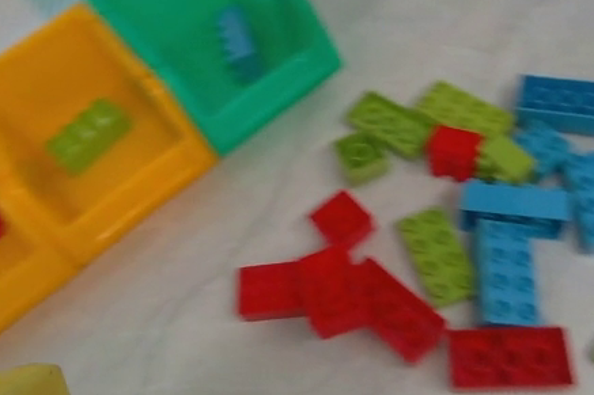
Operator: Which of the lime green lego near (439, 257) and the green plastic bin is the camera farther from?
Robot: The green plastic bin is deeper.
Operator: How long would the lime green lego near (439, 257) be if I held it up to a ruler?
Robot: 2.5 in end to end.
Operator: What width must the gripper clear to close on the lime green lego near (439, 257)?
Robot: 1.3 in wide.
